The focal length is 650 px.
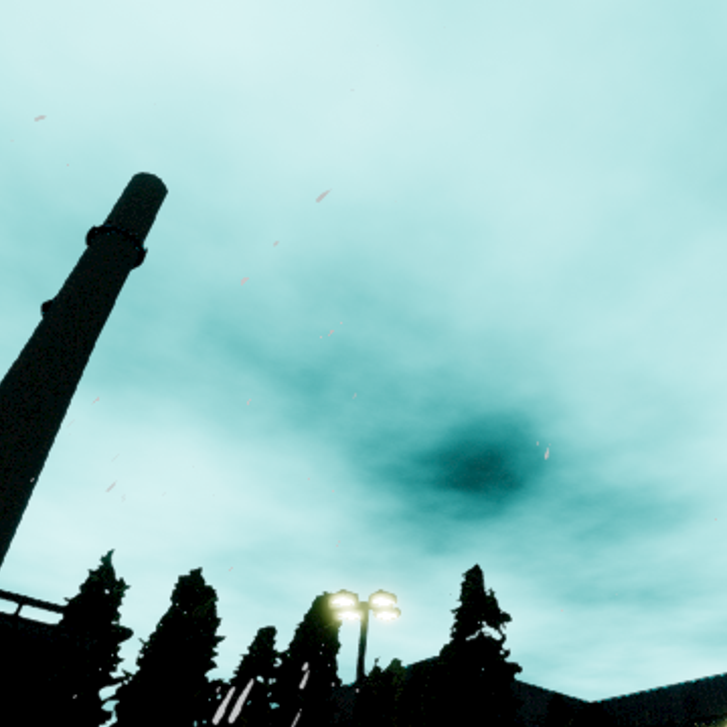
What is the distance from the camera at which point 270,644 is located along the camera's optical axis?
161 ft

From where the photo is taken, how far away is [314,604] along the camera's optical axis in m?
37.5

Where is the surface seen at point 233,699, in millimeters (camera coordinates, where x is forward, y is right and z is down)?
(46076, -8352, 22433)

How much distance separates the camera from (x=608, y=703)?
49.4 metres

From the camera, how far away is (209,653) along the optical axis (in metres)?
38.8

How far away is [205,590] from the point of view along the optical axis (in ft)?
129

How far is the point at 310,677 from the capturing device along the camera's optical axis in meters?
34.8

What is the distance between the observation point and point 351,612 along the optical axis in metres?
22.5

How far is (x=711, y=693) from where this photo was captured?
4334 centimetres

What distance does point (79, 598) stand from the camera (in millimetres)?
41869
